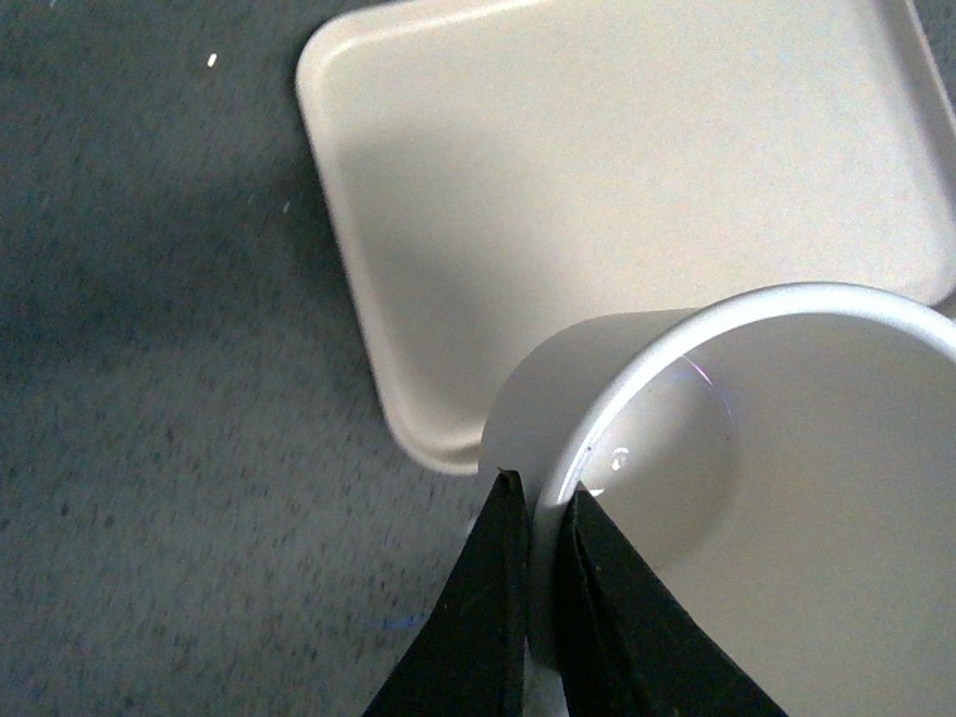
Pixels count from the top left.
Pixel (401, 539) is 0.000 m above the work surface.
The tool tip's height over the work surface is 0.165 m.
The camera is 0.267 m above the work surface.
